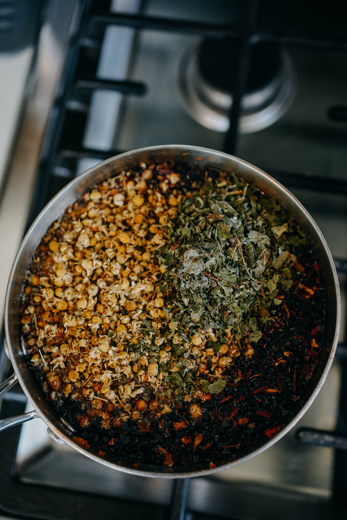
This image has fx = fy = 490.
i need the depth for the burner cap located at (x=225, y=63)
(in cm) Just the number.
38.6
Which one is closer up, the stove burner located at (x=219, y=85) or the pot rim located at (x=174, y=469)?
pot rim
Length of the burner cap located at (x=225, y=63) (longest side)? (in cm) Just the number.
6.4
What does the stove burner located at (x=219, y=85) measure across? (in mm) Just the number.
92
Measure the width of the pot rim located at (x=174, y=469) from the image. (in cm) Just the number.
19.4
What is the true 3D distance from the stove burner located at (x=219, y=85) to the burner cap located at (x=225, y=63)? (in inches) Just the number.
0.7
